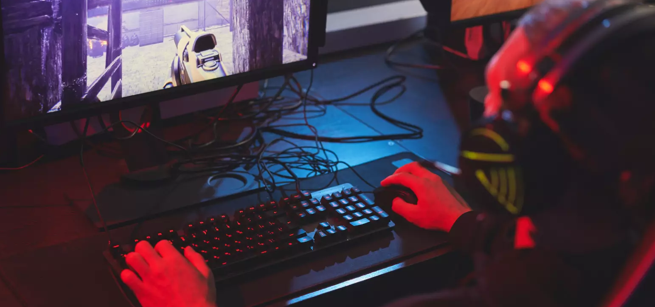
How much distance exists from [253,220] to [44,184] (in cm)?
45

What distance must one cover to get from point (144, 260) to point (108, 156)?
45 cm

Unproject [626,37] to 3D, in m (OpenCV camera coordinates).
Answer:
(0.25, -0.10, 0.52)

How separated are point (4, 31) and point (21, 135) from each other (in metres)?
0.37

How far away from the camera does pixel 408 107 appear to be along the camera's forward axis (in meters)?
1.46

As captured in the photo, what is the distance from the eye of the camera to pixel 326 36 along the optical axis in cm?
172

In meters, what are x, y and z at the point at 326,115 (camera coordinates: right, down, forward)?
(0.00, -0.08, 1.42)

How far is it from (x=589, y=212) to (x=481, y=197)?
0.12 metres

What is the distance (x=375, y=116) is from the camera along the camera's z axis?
1.42 meters

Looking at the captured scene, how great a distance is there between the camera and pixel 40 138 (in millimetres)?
1228

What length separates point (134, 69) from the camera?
1053 millimetres

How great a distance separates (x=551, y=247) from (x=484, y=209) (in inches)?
3.4

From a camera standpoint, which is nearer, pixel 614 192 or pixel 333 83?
pixel 614 192

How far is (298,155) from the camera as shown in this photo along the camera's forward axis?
124cm

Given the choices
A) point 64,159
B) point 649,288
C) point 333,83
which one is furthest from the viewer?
point 333,83

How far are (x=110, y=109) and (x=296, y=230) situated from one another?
1.20 feet

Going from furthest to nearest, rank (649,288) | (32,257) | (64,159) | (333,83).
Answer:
(333,83)
(64,159)
(32,257)
(649,288)

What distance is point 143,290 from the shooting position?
822mm

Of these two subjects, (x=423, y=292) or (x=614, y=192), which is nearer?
(x=614, y=192)

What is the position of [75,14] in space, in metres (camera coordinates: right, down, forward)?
(-0.37, -0.20, 0.96)

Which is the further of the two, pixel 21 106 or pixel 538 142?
pixel 21 106

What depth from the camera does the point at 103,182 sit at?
1151 mm

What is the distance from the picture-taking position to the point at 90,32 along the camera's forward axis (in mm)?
979
